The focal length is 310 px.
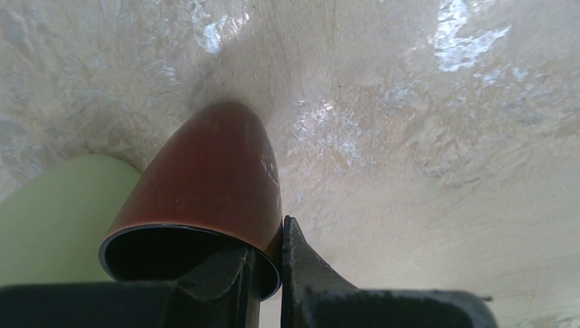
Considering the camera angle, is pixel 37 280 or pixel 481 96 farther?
pixel 481 96

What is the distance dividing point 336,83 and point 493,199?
0.485ft

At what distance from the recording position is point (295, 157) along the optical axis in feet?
0.646

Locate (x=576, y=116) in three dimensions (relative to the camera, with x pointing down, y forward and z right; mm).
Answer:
(-27, 175, 164)

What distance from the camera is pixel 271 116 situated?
17.9 cm

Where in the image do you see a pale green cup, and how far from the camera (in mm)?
(45, 210), 146 mm

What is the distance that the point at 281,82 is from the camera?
6.52 inches

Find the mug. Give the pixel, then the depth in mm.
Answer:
[203,174], 108 mm

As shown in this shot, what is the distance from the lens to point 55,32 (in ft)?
0.497

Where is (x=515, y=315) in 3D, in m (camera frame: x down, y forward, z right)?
(0.164, 0.327, 0.243)

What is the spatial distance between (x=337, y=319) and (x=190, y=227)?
70 millimetres

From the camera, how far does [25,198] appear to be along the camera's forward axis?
0.151 meters

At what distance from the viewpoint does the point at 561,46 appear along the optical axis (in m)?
0.151

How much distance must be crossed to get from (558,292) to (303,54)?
342 millimetres

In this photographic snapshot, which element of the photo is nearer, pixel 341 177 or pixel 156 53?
pixel 156 53

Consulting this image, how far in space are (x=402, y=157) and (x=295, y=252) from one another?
0.415 feet

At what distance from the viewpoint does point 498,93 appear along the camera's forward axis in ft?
0.548

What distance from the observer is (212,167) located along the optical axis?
111 mm

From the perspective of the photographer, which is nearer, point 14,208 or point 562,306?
point 14,208
